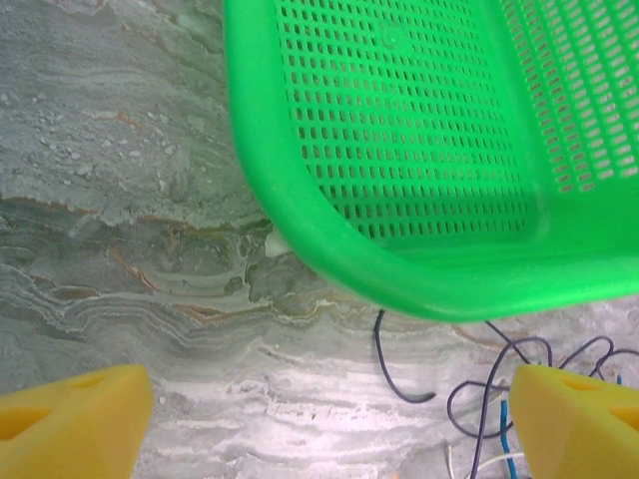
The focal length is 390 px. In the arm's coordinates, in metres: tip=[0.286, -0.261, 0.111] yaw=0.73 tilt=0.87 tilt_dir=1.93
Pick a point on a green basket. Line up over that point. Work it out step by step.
Green basket: pixel (437, 149)
Going straight down, the gripper lands at: (247, 383)
Error right in the image ~ 0.109 m
Error up in the image ~ 0.141 m
Image right, in the arm's axes = (cos(yaw), sin(yaw)) = (cos(0.73), sin(0.73)) = (0.745, 0.667)
Image up, in the arm's axes = (-sin(yaw), cos(yaw)) = (-0.667, 0.745)
Move = error right * image right + error up * image up = 0.109 * (0.745, 0.667) + 0.141 * (-0.667, 0.745) = (-0.013, 0.178) m
Goal = tip + move = (0.286, -0.261) + (-0.013, 0.178) = (0.273, -0.083) m
Distance to move = sqrt((-0.013)**2 + 0.178**2) = 0.178 m
Lined up before the move (within 0.02 m)? 0.178 >= 0.02, so no
